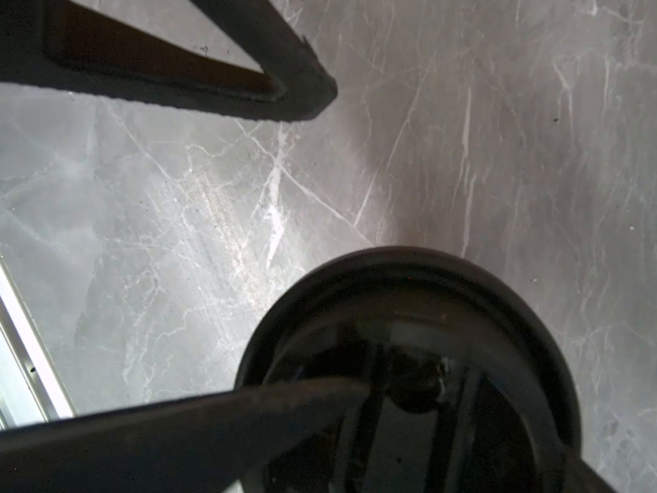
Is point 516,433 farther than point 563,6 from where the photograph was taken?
No

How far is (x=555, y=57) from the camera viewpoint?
0.583ft

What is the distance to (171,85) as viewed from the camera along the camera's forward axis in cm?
9.7

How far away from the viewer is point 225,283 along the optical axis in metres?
0.224

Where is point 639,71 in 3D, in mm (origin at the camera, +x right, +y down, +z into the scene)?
(150, -79, 171)

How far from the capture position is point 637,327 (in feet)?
0.594

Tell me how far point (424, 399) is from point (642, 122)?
0.181 metres

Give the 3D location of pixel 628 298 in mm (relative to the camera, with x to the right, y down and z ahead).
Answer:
(152, 24, 181)

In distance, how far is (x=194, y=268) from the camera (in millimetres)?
227

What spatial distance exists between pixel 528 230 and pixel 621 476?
132mm

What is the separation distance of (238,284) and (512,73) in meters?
0.177

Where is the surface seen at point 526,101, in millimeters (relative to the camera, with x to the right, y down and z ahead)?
(99, -68, 182)

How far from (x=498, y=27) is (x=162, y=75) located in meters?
0.163

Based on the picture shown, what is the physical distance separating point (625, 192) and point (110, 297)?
0.283 m

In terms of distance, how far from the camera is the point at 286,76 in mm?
93

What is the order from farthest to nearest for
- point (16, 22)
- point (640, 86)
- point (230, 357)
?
1. point (230, 357)
2. point (640, 86)
3. point (16, 22)

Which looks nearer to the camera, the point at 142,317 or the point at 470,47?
the point at 470,47

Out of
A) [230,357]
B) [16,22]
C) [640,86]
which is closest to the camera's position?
[16,22]

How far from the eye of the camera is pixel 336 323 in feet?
0.291

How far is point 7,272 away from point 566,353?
1.054ft

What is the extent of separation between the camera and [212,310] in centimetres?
22.7

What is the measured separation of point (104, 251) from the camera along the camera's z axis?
237mm
